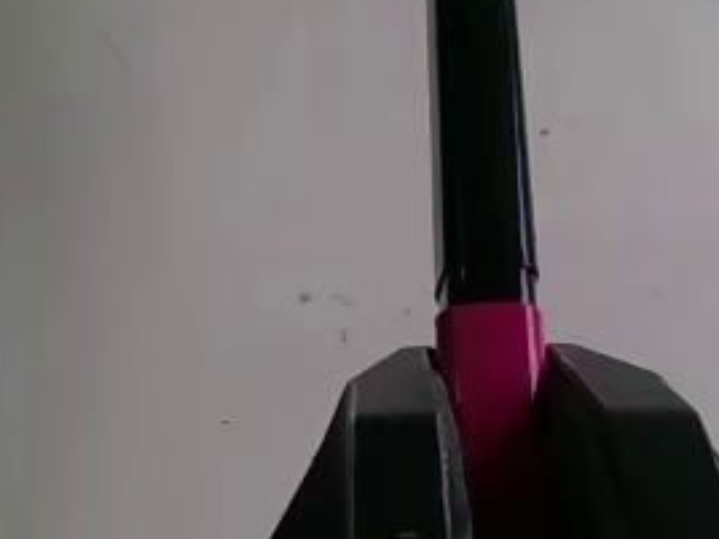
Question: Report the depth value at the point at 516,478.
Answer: 8.9 cm

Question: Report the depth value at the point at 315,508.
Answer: 7.1 cm

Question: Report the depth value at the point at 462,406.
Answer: 9.2 cm

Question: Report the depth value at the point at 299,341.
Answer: 18.5 cm

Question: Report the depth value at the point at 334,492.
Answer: 7.2 cm

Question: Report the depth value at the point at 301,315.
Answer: 18.8 cm

